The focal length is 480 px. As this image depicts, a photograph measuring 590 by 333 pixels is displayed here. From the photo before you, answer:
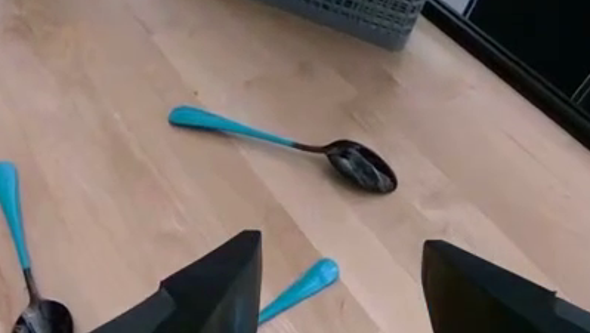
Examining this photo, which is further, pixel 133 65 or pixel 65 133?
pixel 133 65

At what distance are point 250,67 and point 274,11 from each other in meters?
0.100

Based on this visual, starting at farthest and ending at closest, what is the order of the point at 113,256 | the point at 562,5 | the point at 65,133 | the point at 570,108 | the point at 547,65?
the point at 547,65 → the point at 562,5 → the point at 570,108 → the point at 65,133 → the point at 113,256

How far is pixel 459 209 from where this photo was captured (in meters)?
0.393

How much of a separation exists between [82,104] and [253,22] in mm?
198

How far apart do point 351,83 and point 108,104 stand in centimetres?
22.5

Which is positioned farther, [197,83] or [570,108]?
[570,108]

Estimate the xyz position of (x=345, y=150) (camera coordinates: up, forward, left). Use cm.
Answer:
(1.4, 39.7, -4.1)

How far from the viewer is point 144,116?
40.8 cm

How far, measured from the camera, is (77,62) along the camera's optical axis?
0.436m

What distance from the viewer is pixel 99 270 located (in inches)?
12.54

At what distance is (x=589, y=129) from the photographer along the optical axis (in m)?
0.460

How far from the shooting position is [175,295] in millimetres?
73

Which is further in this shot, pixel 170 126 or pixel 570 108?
pixel 570 108

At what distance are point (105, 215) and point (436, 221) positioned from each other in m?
0.252

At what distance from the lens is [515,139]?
1.493 feet

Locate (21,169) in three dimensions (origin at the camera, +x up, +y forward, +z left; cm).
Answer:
(-0.2, 35.8, 20.3)

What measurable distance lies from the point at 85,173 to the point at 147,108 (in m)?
0.080

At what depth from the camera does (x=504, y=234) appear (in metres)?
0.384

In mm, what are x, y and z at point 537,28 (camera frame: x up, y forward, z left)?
(425, 1461, -748)

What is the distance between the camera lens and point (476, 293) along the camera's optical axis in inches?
3.01

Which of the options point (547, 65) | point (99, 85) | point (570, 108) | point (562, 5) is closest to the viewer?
point (99, 85)

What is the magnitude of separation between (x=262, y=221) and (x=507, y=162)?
23.6 cm
